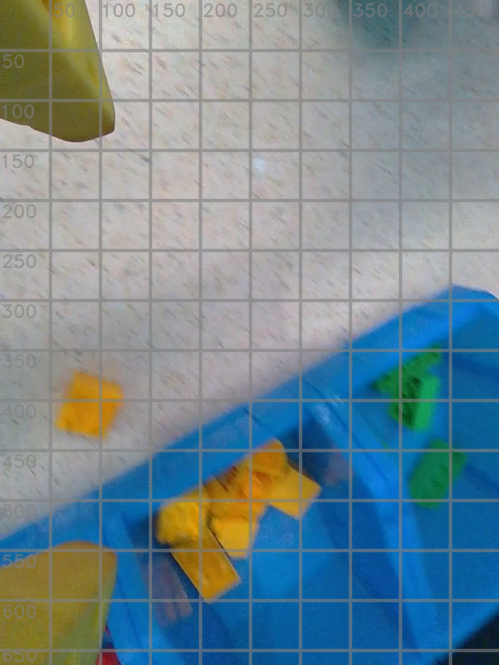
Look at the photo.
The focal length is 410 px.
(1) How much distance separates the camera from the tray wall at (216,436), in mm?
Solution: Roughly 255 millimetres.
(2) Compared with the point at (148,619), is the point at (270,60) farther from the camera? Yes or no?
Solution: Yes.
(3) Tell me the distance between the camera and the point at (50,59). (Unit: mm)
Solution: Roughly 68 millimetres.
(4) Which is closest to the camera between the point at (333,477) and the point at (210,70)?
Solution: The point at (210,70).
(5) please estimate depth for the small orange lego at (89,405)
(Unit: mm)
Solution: Roughly 246 millimetres.
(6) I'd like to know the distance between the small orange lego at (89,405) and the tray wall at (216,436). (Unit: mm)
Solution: Roughly 80 millimetres.
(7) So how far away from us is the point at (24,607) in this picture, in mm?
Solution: Roughly 73 millimetres.
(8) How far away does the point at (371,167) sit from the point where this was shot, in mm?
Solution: Roughly 295 millimetres.
